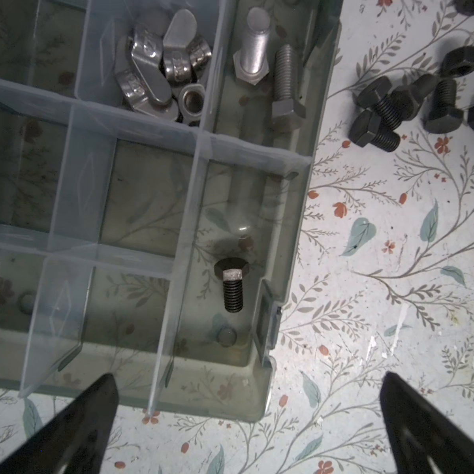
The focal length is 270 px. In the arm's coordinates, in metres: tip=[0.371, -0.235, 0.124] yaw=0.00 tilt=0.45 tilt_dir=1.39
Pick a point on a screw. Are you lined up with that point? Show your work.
Screw: at (230, 269)
Going straight down, the gripper lands at: (234, 311)
Error right in the image ≈ -0.002 m
Error up in the image ≈ 0.030 m
Image right, in the arm's axes = (cos(yaw), sin(yaw)) = (cos(0.00), sin(0.00)) = (1.000, 0.000)
Image up, in the arm's axes = (-sin(yaw), cos(yaw)) = (0.000, 1.000)
Move = error right × image right + error up × image up = -0.002 × (1.000, 0.000) + 0.030 × (0.000, 1.000) = (-0.002, 0.030) m
New position = tip + move = (0.371, -0.235) + (-0.002, 0.030) = (0.369, -0.205) m
Length of the move = √((-0.002)² + 0.030²) = 0.030 m
Lined up (within 0.02 m)? 0.030 ≥ 0.02, so no
